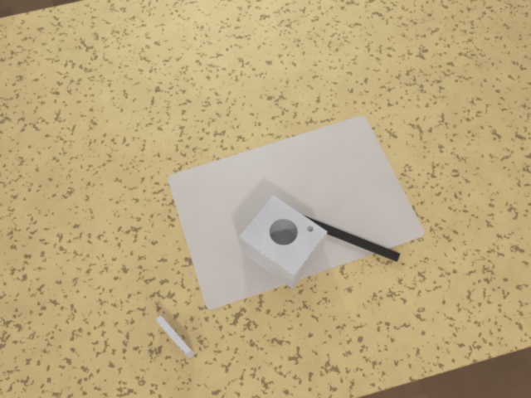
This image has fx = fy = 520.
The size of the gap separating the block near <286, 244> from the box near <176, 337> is 158 mm.
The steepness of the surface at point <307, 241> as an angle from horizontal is 0 deg.
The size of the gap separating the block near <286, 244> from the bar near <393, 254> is 5 mm.
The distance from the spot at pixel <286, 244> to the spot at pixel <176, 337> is 216 mm.
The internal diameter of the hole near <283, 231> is 42 mm.
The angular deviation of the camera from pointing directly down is 25 deg.
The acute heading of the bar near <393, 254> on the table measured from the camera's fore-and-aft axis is 63 deg.
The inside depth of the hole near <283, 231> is 45 mm.
